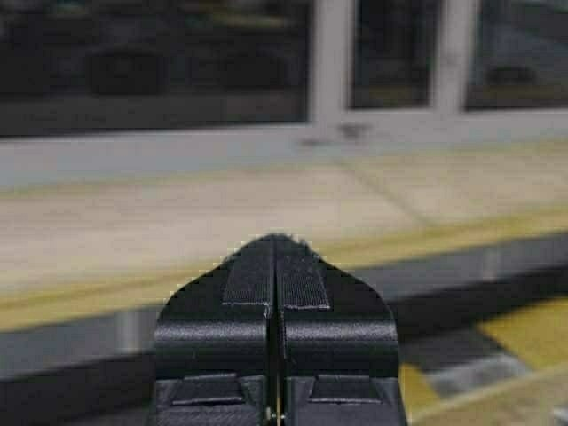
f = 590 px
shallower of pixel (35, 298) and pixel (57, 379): Pixel (35, 298).
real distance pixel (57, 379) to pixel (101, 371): 0.12 m.
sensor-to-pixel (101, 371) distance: 1.72 m.
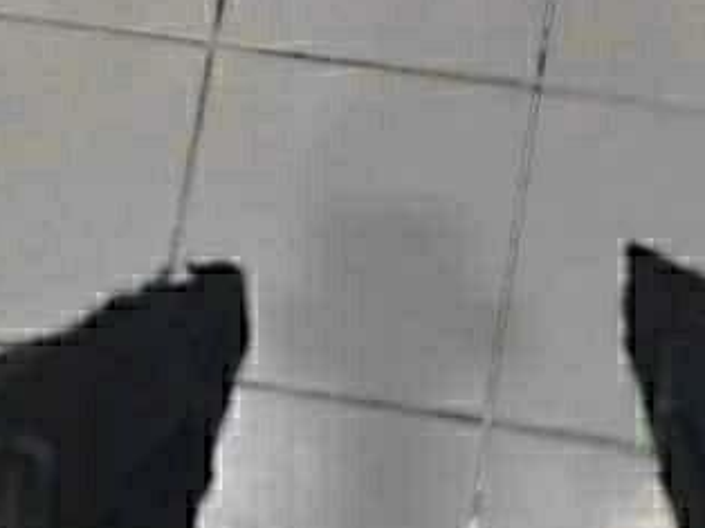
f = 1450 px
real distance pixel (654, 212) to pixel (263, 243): 0.33 m.
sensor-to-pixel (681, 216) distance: 1.20 m.
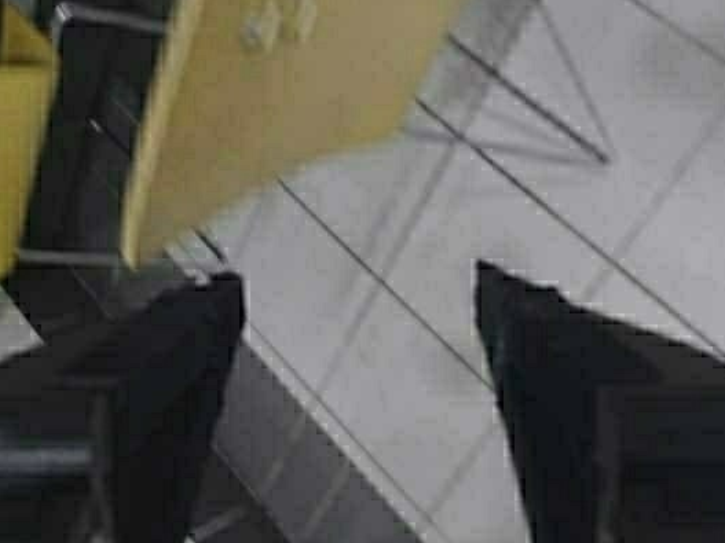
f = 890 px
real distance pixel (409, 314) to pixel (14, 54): 0.69 m.
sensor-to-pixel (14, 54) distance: 1.21 m.
